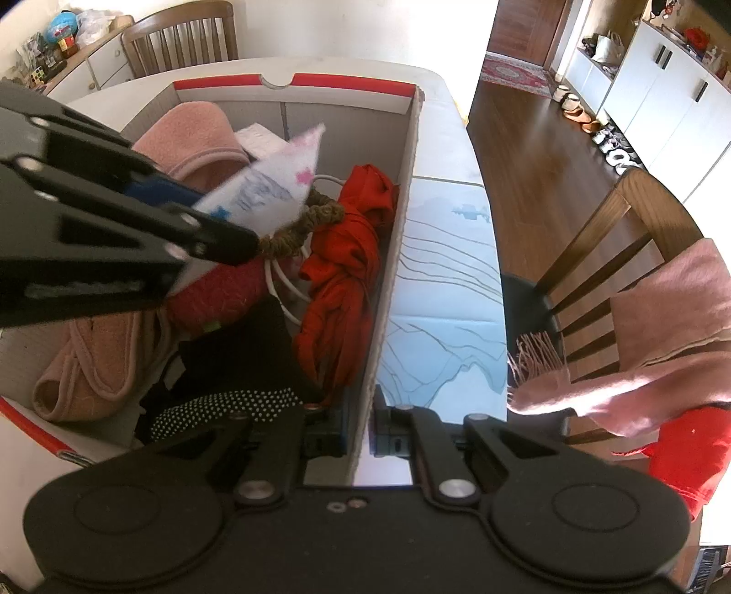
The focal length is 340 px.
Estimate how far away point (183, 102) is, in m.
0.219
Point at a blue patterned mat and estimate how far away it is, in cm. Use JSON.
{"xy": [439, 320], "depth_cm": 23.5}
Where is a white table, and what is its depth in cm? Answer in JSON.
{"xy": [448, 151], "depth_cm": 31.8}
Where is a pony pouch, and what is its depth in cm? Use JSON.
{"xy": [270, 188], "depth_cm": 12.7}
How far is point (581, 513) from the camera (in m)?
0.042
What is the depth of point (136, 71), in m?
0.793
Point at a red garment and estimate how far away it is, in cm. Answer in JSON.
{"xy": [347, 247], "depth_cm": 18.5}
